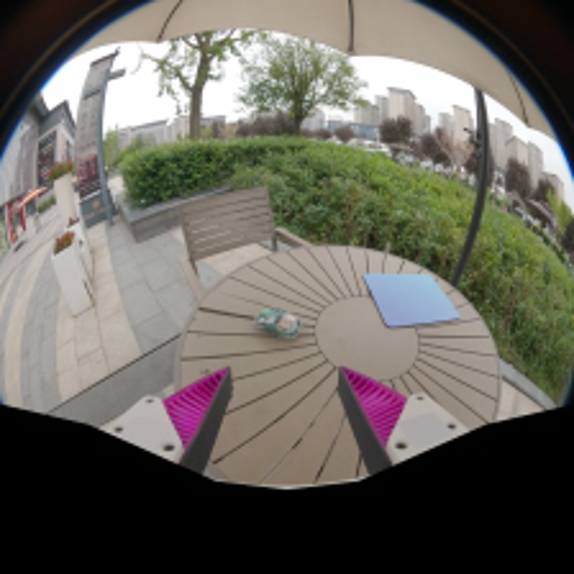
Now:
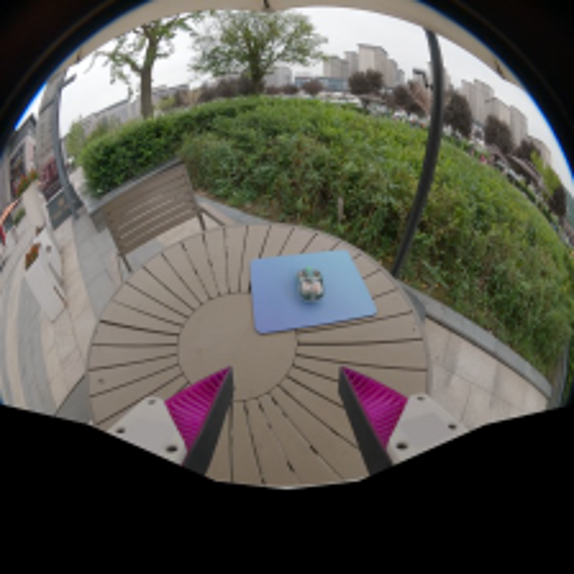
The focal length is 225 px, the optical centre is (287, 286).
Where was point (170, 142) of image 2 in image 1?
[219, 169]
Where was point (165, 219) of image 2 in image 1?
[242, 234]
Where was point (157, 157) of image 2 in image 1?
[205, 182]
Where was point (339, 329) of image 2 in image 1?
[442, 327]
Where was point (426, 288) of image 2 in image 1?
hidden
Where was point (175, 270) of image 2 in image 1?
[289, 273]
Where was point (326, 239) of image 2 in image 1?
[413, 265]
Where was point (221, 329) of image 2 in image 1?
[355, 323]
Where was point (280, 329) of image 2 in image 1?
[404, 324]
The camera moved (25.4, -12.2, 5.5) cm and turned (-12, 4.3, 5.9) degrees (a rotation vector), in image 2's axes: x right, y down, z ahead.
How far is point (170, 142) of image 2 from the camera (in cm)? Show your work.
Same point in image 1: (219, 169)
Lens distortion: too large to triangulate
Estimated depth ≈ 252.3 cm
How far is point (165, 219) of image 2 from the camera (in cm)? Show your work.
Same point in image 1: (242, 234)
Lens distortion: too large to triangulate
Estimated depth ≈ 94.5 cm
